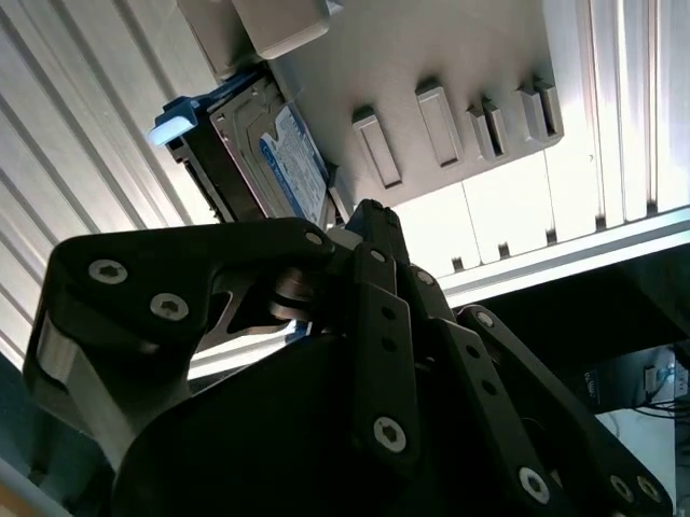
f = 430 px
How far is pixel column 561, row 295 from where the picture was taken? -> 130.0 centimeters
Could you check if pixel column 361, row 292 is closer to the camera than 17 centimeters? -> Yes
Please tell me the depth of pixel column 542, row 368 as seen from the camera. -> 10.4 centimeters
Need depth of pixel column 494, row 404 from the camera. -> 8.0 centimeters
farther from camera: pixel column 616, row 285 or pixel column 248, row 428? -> Pixel column 616, row 285
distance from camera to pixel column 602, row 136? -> 30.9 centimeters
